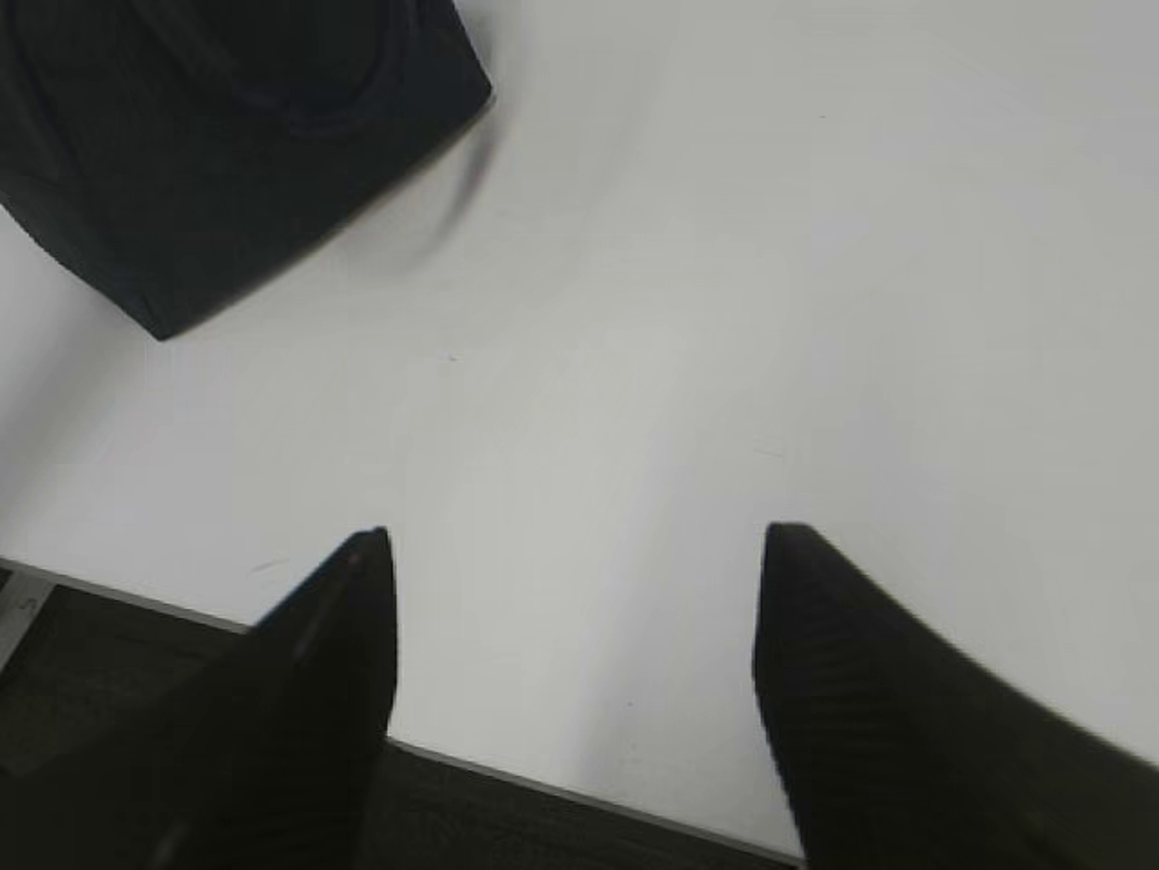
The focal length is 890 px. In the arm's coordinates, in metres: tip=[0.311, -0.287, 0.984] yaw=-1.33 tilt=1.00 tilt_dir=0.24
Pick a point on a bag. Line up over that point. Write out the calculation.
Bag: pixel (187, 140)
Going straight down, the gripper lands at: (568, 824)
Offset right in the picture ≈ -0.153 m
Offset up in the picture ≈ 0.247 m
Picture right, in the arm's axes = (cos(yaw), sin(yaw)) = (cos(-1.33), sin(-1.33)) = (0.238, -0.971)
Picture up, in the arm's axes = (-sin(yaw), cos(yaw)) = (0.971, 0.238)
Move = offset right × picture right + offset up × picture up = -0.153 × (0.238, -0.971) + 0.247 × (0.971, 0.238) = (0.203, 0.207) m
Goal = tip + move = (0.311, -0.287) + (0.203, 0.207) = (0.514, -0.080) m
Distance to move = √(0.203² + 0.207²) = 0.290 m
Lined up already (within 0.02 m)? 0.290 ≥ 0.02, so no
